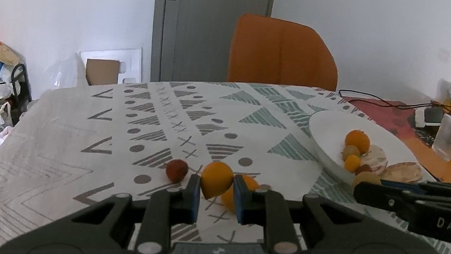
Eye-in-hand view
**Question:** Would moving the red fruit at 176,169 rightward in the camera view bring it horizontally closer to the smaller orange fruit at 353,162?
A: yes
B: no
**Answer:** A: yes

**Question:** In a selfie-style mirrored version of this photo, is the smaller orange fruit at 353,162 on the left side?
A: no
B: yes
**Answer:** B: yes

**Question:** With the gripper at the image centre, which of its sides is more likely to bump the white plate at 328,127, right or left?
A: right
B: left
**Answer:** A: right

